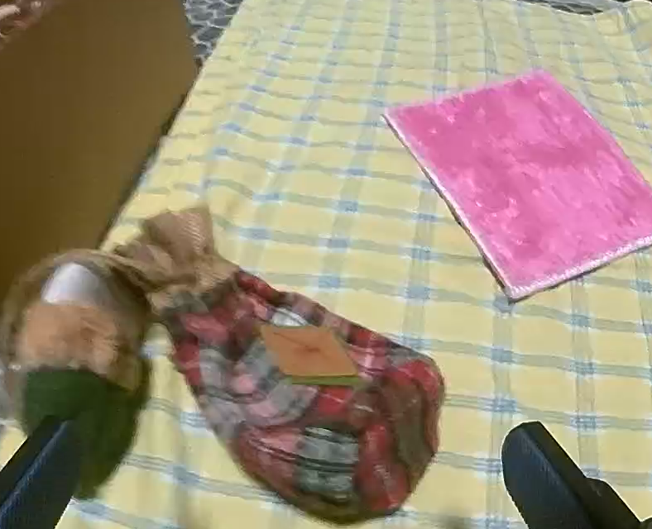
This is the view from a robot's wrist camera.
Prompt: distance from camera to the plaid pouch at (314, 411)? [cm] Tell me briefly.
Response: It's about 17.4 centimeters away.

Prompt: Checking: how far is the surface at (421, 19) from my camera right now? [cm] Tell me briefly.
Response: It's 45.7 centimeters away.

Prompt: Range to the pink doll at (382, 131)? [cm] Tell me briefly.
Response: I don't see the pink doll anywhere in the frame.

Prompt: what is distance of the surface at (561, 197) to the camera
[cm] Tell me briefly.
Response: Close to 29.7 centimeters.

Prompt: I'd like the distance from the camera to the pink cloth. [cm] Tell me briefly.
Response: Maybe 31.0 centimeters.

